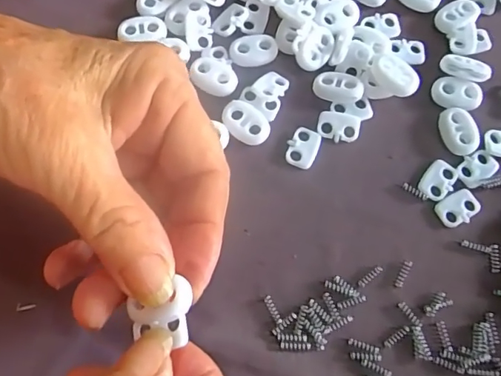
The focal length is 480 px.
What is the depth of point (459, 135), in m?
0.212
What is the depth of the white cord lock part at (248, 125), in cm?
21.2
